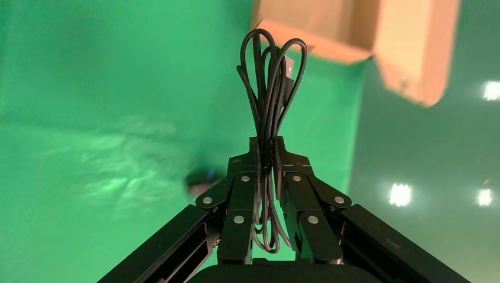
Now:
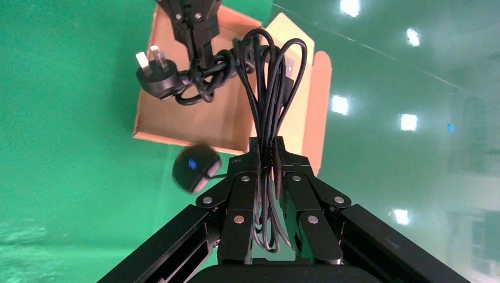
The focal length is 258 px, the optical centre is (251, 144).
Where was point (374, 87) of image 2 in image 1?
out of view
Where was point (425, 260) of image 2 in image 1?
on the gripper
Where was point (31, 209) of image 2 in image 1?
[161, 107]
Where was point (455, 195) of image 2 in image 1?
out of view
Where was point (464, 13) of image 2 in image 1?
out of view
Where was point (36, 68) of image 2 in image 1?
out of view
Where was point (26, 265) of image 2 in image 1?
[160, 162]
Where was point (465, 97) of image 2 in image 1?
out of view
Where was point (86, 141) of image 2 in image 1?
[207, 41]
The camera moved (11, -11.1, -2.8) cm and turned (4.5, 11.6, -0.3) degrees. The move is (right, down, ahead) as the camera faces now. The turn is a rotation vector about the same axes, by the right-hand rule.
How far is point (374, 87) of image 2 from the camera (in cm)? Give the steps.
In image 1: out of view, so can't triangulate
Depth by eye ≈ 67.6 cm
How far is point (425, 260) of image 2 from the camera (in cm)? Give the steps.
In image 1: it moves with the camera, so can't triangulate
Depth by eye ≈ 7.3 cm
